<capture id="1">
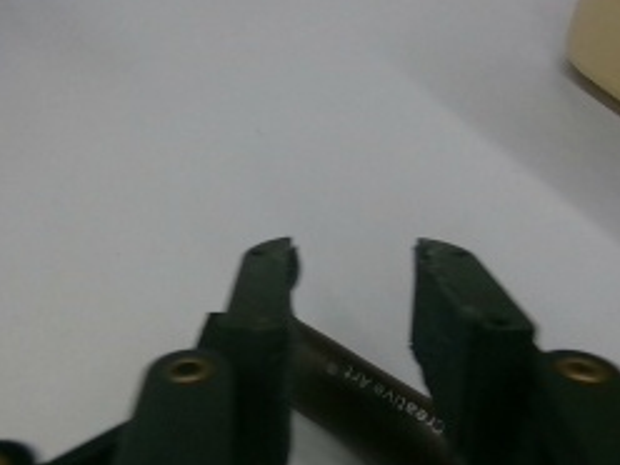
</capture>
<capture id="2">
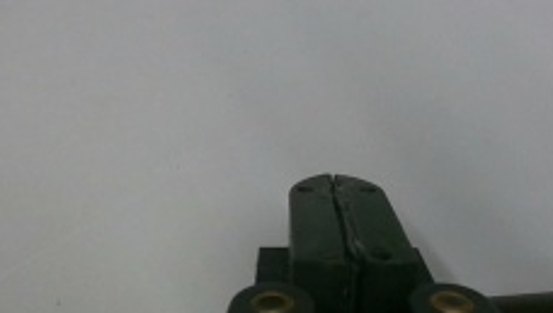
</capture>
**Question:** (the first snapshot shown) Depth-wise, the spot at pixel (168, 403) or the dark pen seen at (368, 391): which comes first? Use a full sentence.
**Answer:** Of the spot at pixel (168, 403) and the dark pen seen at (368, 391), the lower depth value goes to the spot at pixel (168, 403).

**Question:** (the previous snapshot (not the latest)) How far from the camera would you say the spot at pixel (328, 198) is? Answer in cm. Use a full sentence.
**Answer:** The photo places the spot at pixel (328, 198) at a depth of 18.2 cm.

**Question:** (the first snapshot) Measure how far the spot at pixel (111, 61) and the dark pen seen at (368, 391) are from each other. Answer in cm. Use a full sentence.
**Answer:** The spot at pixel (111, 61) and the dark pen seen at (368, 391) sit about 18.3 cm from each other.

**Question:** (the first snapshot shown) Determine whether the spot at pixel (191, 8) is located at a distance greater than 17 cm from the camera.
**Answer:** yes

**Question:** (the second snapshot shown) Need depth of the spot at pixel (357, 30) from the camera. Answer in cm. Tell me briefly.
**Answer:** The spot at pixel (357, 30) sits 14.6 cm from the camera.

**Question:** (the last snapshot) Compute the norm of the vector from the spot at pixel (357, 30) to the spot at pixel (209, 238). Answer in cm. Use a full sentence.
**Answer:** In the real scene, the spot at pixel (357, 30) and the spot at pixel (209, 238) are separated by 7.0 cm, point to point.

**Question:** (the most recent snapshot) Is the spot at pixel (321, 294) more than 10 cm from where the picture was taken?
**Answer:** no

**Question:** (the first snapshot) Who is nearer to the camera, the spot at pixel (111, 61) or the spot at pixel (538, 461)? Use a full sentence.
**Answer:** Between the spot at pixel (111, 61) and the spot at pixel (538, 461), the lens is nearest to the spot at pixel (538, 461).

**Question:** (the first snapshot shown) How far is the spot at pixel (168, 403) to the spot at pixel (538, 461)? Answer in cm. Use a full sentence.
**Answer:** The actual distance between the spot at pixel (168, 403) and the spot at pixel (538, 461) is close to 4.6 cm.

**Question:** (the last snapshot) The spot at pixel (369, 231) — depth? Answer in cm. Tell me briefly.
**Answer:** The spot at pixel (369, 231) sits 8.2 cm from the camera.

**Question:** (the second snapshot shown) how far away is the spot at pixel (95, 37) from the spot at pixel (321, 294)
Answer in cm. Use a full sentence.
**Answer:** From the spot at pixel (321, 294) to the spot at pixel (95, 37) it is 11.0 cm.

